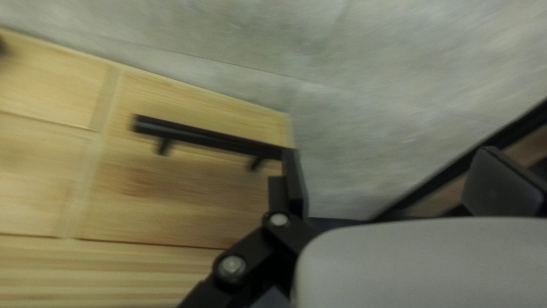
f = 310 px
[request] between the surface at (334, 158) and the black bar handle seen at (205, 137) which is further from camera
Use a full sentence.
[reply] Between the surface at (334, 158) and the black bar handle seen at (205, 137), the object deeper in the scene is the surface at (334, 158).
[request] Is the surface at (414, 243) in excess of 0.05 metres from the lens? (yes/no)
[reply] Yes.
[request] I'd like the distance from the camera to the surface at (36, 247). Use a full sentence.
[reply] The distance from the camera to the surface at (36, 247) is 0.161 metres.
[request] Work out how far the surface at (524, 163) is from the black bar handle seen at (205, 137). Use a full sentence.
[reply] The direct distance between the surface at (524, 163) and the black bar handle seen at (205, 137) works out to 0.505 metres.
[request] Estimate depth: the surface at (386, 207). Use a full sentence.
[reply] The distance between the lens and the surface at (386, 207) is 0.590 metres.
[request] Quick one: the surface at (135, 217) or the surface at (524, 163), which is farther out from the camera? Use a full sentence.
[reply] Comparing how far the surface at (524, 163) and the surface at (135, 217) are from the camera, the farther is the surface at (524, 163).
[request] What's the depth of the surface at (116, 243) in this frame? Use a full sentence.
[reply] Relative to the camera, the surface at (116, 243) sits at a depth of 0.181 metres.
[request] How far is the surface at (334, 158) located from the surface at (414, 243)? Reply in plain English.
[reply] Straight-line distance, the surface at (334, 158) to the surface at (414, 243): 0.347 metres.
